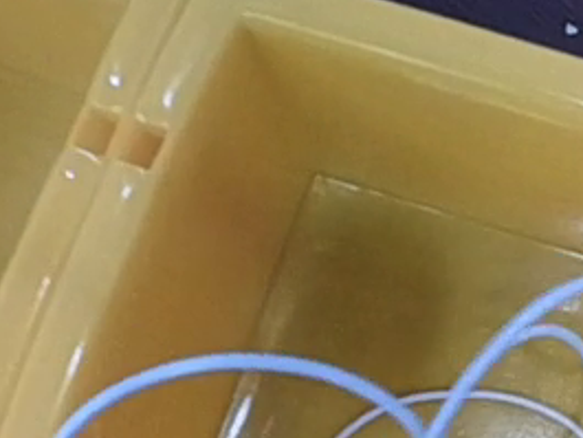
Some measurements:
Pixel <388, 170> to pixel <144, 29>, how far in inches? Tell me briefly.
The straight-line distance between pixel <388, 170> and pixel <144, 29> is 2.5 inches.
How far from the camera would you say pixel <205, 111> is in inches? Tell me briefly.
The distance between the lens and pixel <205, 111> is 4.5 inches.
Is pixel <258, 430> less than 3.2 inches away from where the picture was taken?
nope
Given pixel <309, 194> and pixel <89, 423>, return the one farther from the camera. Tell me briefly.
Of pixel <309, 194> and pixel <89, 423>, the one with the larger depth is pixel <309, 194>.
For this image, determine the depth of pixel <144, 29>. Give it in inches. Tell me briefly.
Pixel <144, 29> appears at a camera distance of 4.7 inches.
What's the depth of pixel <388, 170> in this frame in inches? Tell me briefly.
The range from the camera to pixel <388, 170> is 6.3 inches.
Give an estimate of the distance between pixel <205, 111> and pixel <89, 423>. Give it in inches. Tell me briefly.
As the crow flies, pixel <205, 111> to pixel <89, 423> is 2.0 inches.
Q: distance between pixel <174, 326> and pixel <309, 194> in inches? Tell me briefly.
The distance from pixel <174, 326> to pixel <309, 194> is 2.5 inches.
